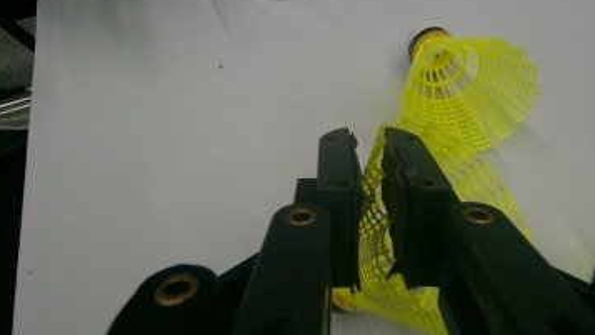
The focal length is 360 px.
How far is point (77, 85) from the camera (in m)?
0.222
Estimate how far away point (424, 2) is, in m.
0.263
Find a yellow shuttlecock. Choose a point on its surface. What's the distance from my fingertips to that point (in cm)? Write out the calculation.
Where the fingertips would meet: pixel (364, 156), depth: about 11.2 cm
Yellow shuttlecock: pixel (470, 92), depth: about 20.2 cm
Ahead = object depth - fingertip depth = 20.2 - 11.2 = 9.0 cm
Right of the fingertips: about 6.7 cm
Down from the fingertips: about -3.0 cm
Total distance = sqrt(ahead^2 + right^2 + down^2) = sqrt(9.0^2 + 6.7^2 + (-3.0)^2) = 11.6 cm
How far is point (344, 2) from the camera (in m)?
0.265
